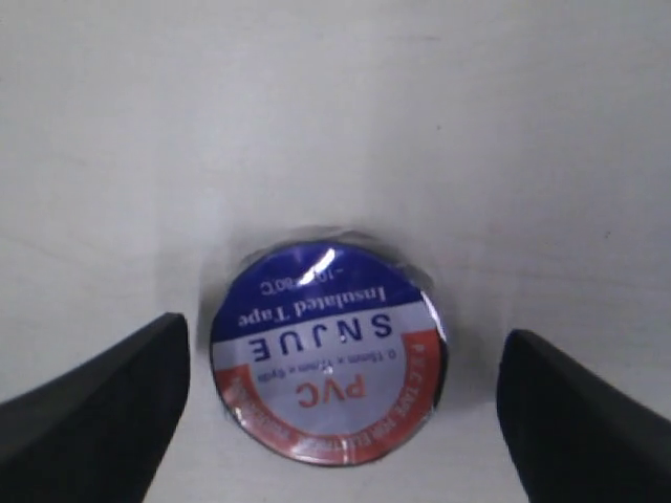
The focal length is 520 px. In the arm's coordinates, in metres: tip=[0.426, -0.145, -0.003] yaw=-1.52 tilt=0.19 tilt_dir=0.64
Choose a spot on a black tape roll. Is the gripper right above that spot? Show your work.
Black tape roll: pixel (327, 357)
Where the gripper would land: (341, 376)
Gap right in the image ≈ -0.003 m
Gap up in the image ≈ 0.007 m
Image right, in the arm's axes = (cos(yaw), sin(yaw)) = (cos(-1.52), sin(-1.52)) = (0.051, -0.999)
Image up, in the arm's axes = (-sin(yaw), cos(yaw)) = (0.999, 0.051)
Move = gap right × image right + gap up × image up = -0.003 × (0.051, -0.999) + 0.007 × (0.999, 0.051) = (0.007, 0.003) m
Target = tip + move = (0.426, -0.145) + (0.007, 0.003) = (0.433, -0.142) m
Distance to move = √(0.007² + 0.003²) = 0.008 m
Lined up (within 0.02 m)? 0.008 < 0.02, so yes
